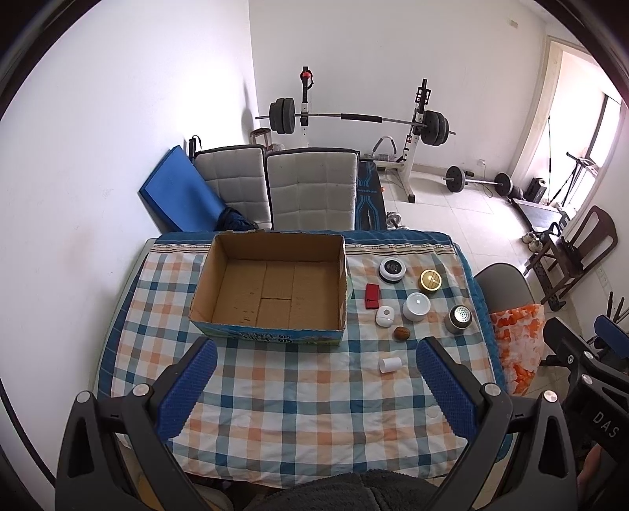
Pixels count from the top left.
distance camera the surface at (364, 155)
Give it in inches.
89.2 in
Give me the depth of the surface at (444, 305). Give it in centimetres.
57.4 cm
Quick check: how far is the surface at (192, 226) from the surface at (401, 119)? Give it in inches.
81.0 in
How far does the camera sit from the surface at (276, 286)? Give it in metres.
0.612 m
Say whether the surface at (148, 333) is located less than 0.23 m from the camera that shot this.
nope
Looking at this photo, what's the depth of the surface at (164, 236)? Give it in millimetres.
745 mm
